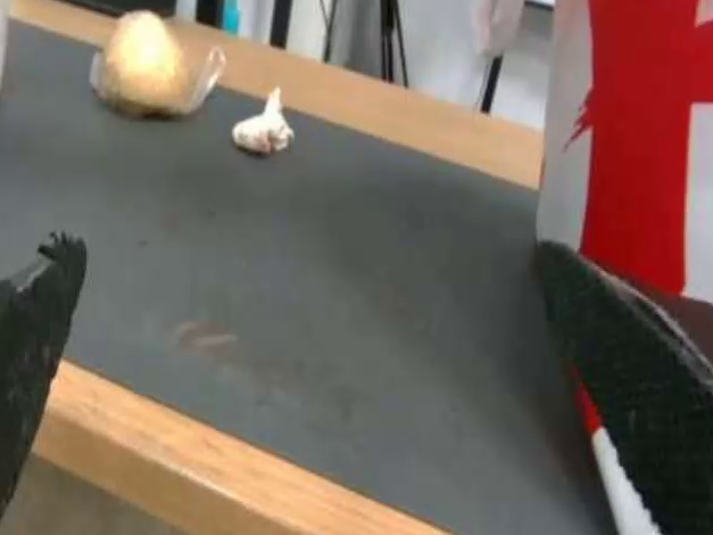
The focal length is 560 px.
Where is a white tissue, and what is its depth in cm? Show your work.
Position in the image: (265, 133)
Endpoints: (257, 116), (285, 147)
Size in the image = √((285 − 257)² + (147 − 116)²) = 42 px
Actual size ≈ 3.3 cm
Distance from the camera = focal length × actual size ÷ size in the image = 560 × 3.3 ÷ 42 = 44.0 cm
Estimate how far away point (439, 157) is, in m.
0.578
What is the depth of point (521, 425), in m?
0.271
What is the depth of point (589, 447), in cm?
26.6
